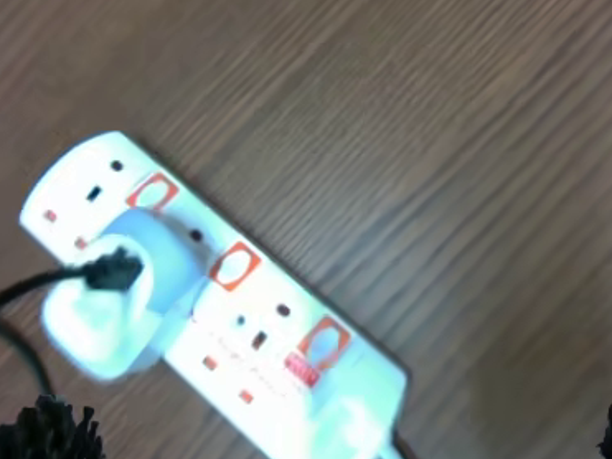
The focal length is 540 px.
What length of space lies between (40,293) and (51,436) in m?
0.240

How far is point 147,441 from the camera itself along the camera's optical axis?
276 millimetres

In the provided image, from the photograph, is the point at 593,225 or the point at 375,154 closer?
the point at 593,225

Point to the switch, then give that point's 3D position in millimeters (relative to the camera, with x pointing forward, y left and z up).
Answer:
(230,268), at (252, 34, -18)

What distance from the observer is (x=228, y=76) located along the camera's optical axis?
0.965ft

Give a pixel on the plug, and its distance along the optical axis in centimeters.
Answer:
(109,294), 22.6 centimeters

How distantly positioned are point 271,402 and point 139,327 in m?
0.065

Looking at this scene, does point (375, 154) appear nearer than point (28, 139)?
Yes

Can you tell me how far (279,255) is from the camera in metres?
0.272

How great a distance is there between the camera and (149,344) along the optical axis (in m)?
0.235

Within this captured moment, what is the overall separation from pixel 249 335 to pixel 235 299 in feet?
0.058

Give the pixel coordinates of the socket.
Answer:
(218, 326)

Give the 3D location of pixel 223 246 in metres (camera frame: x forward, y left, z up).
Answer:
(0.257, 0.038, -0.008)

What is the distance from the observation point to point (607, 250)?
0.234 m

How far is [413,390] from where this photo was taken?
0.811 ft

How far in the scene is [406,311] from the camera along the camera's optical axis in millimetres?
253

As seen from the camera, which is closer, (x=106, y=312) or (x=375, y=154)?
(x=106, y=312)

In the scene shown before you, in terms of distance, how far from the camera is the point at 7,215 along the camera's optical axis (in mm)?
314

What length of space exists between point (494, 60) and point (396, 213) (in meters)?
0.091

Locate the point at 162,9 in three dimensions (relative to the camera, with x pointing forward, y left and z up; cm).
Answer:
(31.0, 7.9, 12.3)
